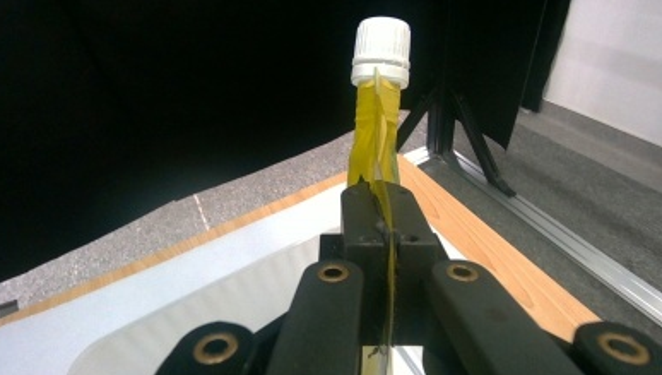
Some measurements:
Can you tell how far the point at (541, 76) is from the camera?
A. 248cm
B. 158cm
B
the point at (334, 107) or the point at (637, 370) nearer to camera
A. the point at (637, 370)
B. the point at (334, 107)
A
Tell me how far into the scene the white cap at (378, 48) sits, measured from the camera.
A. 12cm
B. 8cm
A
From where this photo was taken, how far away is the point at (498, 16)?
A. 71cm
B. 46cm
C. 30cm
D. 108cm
D
